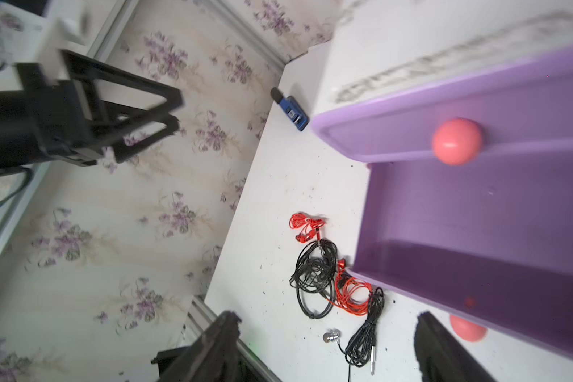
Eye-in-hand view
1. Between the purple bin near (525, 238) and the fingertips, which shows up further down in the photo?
the fingertips
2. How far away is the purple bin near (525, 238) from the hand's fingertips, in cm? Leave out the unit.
18.2
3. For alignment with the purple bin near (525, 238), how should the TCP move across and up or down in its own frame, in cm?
right 15.6, down 2.9
